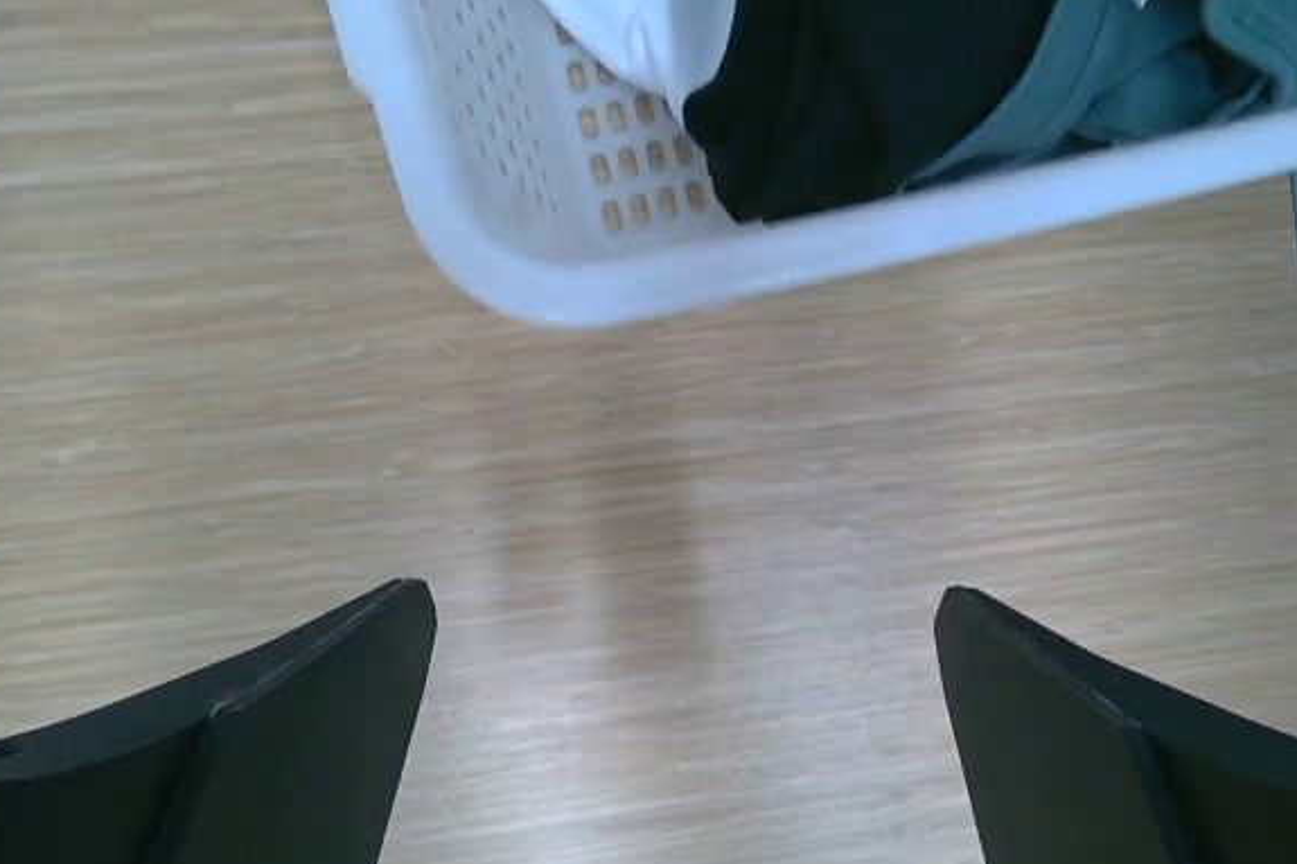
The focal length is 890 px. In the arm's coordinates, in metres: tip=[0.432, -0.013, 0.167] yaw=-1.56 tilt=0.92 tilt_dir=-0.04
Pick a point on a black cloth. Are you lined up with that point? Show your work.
Black cloth: at (862, 66)
Going straight down, the gripper lands at: (654, 574)
Gap right in the image ~ 0.045 m
Gap up in the image ~ 0.125 m
Image right, in the arm's axes = (cos(yaw), sin(yaw)) = (cos(-1.56), sin(-1.56)) = (0.011, -1.000)
Image up, in the arm's axes = (-sin(yaw), cos(yaw)) = (1.000, 0.011)
Move = gap right * image right + gap up * image up = 0.045 * (0.011, -1.000) + 0.125 * (1.000, 0.011) = (0.125, -0.044) m
Target = tip + move = (0.432, -0.013) + (0.125, -0.044) = (0.557, -0.057) m
Length of the move = sqrt(0.125**2 + (-0.044)**2) = 0.133 m
Lined up (within 0.02 m)? 0.133 >= 0.02, so no
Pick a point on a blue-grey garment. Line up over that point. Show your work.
Blue-grey garment: at (1234, 37)
Going straight down, the gripper lands at: (654, 574)
Gap right in the image ~ 0.135 m
Gap up in the image ~ 0.134 m
Image right, in the arm's axes = (cos(yaw), sin(yaw)) = (cos(-1.56), sin(-1.56)) = (0.011, -1.000)
Image up, in the arm's axes = (-sin(yaw), cos(yaw)) = (1.000, 0.011)
Move = gap right * image right + gap up * image up = 0.135 * (0.011, -1.000) + 0.134 * (1.000, 0.011) = (0.135, -0.134) m
Target = tip + move = (0.432, -0.013) + (0.135, -0.134) = (0.567, -0.147) m
Length of the move = sqrt(0.135**2 + (-0.134)**2) = 0.190 m
Lined up already (within 0.02 m)? 0.190 >= 0.02, so no
